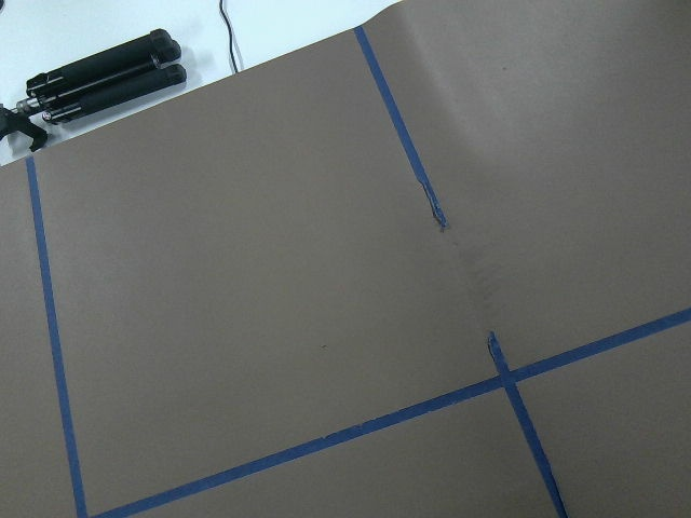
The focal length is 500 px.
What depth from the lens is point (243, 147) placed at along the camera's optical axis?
53.7 centimetres

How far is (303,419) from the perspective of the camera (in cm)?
45.3

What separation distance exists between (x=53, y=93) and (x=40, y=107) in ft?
0.091

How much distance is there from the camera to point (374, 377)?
1.488 feet

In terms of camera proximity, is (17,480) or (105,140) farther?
(105,140)

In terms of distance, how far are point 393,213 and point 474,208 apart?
77mm

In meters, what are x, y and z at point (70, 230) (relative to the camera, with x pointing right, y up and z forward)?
(-0.298, 0.034, 0.543)

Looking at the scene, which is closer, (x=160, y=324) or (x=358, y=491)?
(x=358, y=491)

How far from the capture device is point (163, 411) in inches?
18.71

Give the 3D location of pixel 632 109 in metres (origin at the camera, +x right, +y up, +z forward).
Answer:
(0.275, 0.147, 0.482)

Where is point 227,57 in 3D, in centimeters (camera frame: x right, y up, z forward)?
(-16.4, 28.2, 69.1)

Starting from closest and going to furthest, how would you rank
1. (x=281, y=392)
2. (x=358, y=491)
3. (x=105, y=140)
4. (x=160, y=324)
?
1. (x=358, y=491)
2. (x=281, y=392)
3. (x=160, y=324)
4. (x=105, y=140)

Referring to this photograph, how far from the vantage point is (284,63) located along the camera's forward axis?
0.557m

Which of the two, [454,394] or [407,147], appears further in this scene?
[407,147]

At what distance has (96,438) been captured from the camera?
478 mm

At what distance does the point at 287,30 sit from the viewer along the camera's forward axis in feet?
2.258

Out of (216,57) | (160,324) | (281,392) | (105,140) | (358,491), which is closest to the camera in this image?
(358,491)

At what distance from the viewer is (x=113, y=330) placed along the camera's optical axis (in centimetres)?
50.5

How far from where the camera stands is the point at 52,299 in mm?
524

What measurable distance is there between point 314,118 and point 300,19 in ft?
0.789

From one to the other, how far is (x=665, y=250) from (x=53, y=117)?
2.449 ft

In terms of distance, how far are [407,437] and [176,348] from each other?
0.772 ft

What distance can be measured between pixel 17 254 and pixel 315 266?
33.3cm
